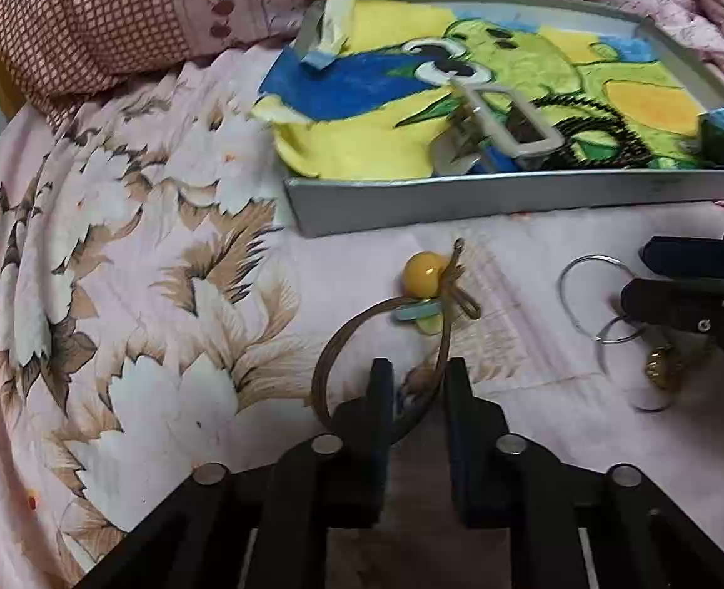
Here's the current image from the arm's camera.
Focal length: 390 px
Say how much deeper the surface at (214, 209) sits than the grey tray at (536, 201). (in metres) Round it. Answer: 0.03 m.
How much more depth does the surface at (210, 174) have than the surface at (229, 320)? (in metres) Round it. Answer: 0.05 m.
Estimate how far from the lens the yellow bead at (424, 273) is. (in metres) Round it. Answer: 0.14 m.
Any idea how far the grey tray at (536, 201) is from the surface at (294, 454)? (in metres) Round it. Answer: 0.15 m.
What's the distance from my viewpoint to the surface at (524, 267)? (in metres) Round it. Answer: 0.15 m.
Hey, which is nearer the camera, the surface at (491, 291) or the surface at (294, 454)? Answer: The surface at (294, 454).
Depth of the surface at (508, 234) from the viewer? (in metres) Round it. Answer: 0.16 m.
